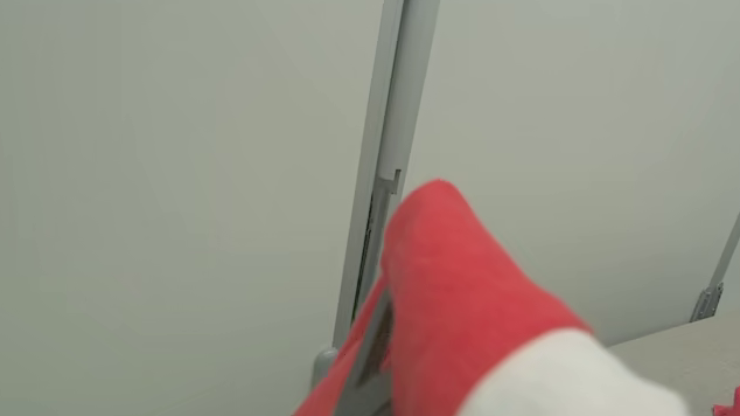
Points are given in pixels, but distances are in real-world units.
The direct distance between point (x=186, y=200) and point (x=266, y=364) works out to 0.250 meters.
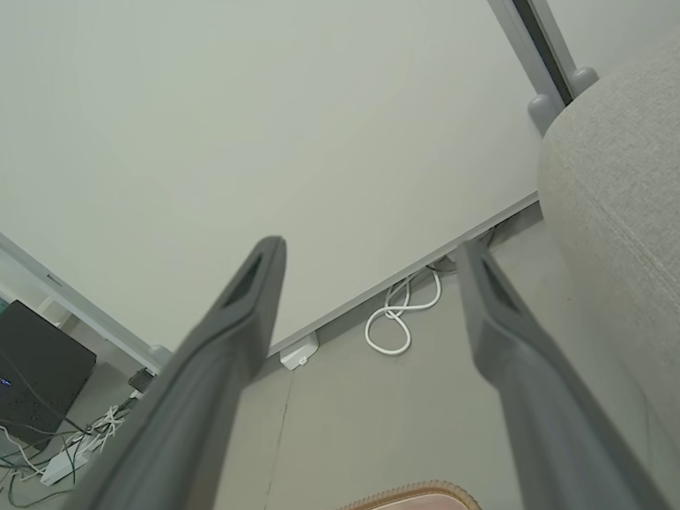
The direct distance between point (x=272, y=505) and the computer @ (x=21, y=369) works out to 1.599 meters.
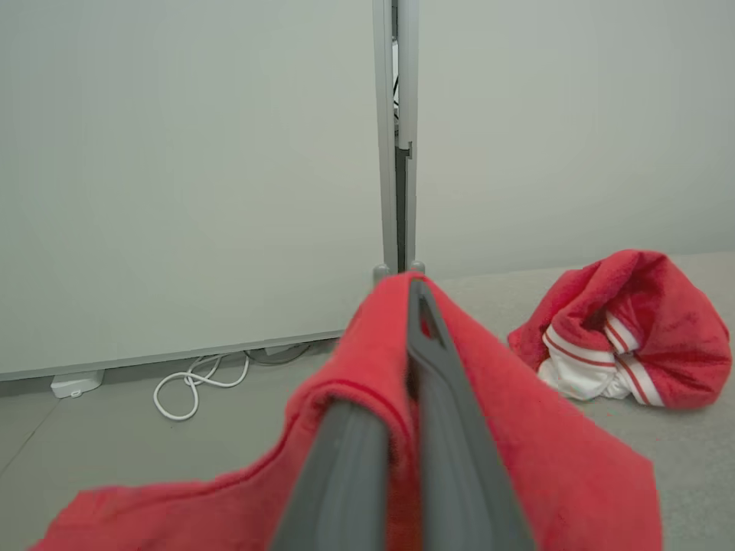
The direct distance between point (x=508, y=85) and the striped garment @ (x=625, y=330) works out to 0.559 meters.
